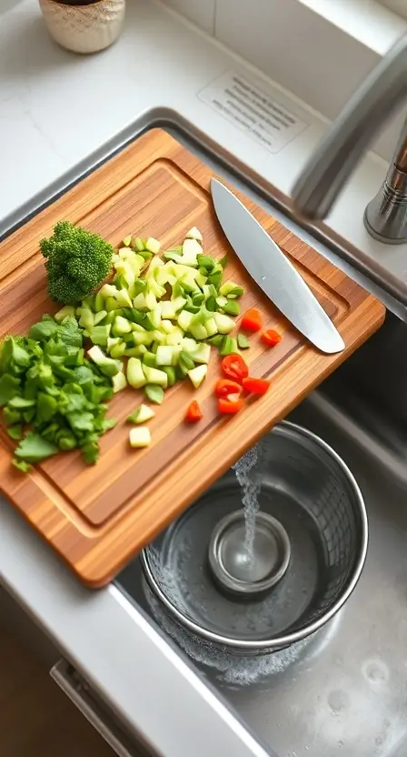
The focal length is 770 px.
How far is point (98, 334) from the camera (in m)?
0.82
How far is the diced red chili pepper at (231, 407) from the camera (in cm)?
78.8
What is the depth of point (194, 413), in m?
0.78
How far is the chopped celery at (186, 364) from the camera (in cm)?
81.0
